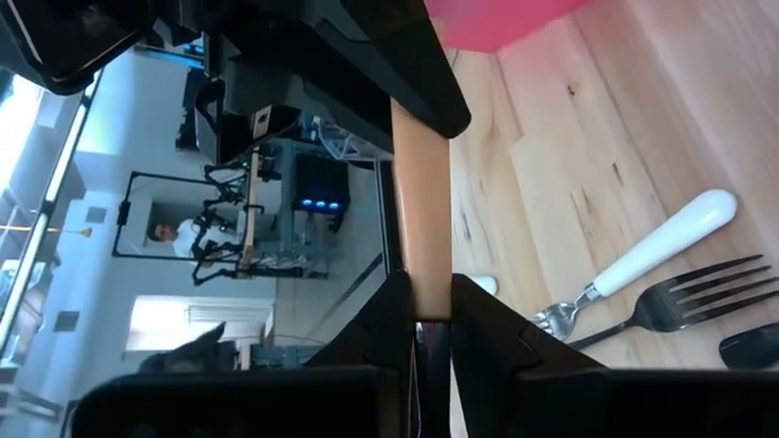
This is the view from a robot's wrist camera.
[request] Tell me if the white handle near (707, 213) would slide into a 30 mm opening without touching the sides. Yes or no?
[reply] Yes.
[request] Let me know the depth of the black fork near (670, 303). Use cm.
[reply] 20.4 cm.
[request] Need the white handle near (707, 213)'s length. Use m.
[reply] 0.084 m.
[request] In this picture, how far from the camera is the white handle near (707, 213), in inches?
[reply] 7.5 in.
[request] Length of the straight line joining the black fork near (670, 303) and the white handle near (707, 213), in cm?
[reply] 5.0 cm.
